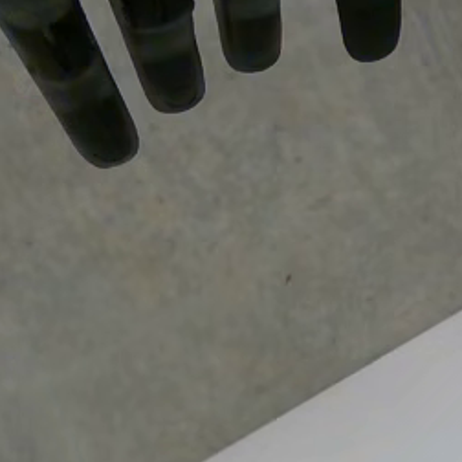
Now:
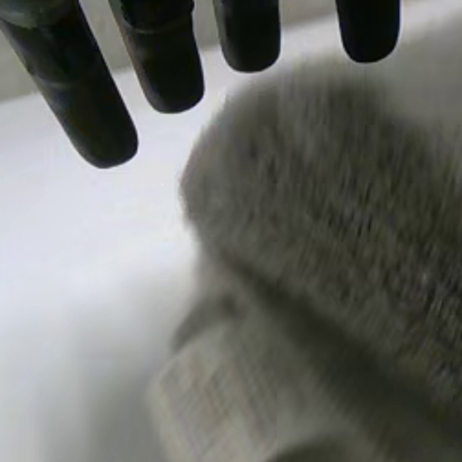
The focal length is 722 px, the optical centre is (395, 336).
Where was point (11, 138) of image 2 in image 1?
[460, 371]
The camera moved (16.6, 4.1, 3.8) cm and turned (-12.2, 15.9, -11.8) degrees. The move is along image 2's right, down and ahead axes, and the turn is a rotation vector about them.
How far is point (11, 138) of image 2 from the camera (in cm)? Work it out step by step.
Match in image 1: (460, 371)
Lens distortion: small
With the camera's turn undone = (460, 371) rotated by (12.2, -15.9, 11.8) degrees = (266, 207)
Shift in x = 266 − 11 = 255 px
Pixels from centre = 266 − 395 = -129 px
Depth = (focal length × move right − pixels from centre × move ahead) ÷ shift = (722 × 16.6 − (-129) × 3.8) ÷ 255 = (11985.2 − (-490.2)) ÷ 255 = 12475.4 ÷ 255 = 48.9 cm
